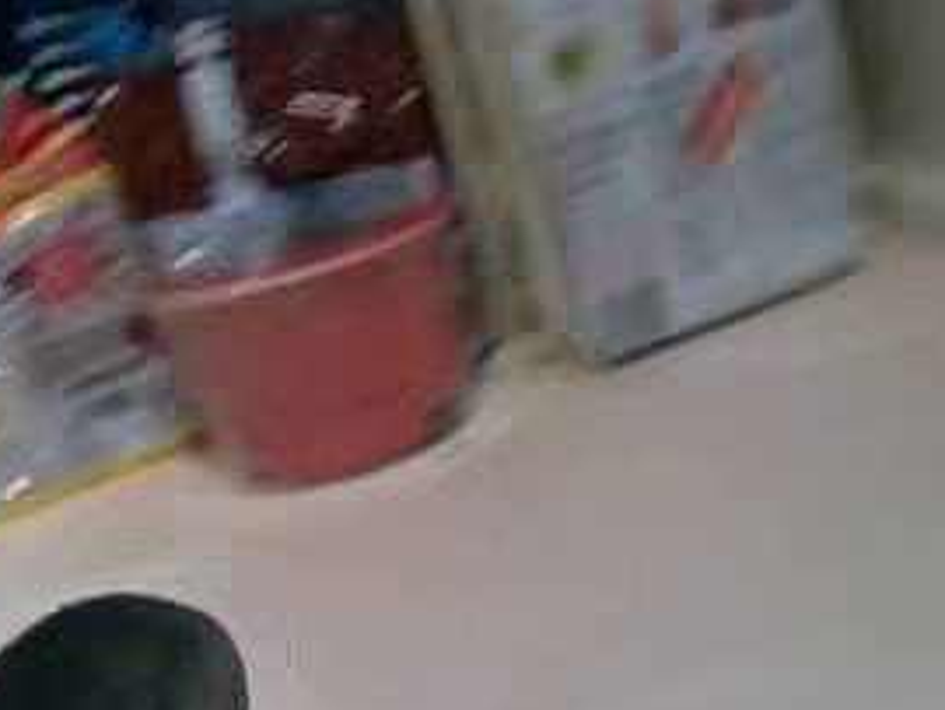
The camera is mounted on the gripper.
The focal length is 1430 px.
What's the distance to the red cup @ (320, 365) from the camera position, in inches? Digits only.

19.7

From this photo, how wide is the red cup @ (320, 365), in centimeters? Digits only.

10.4

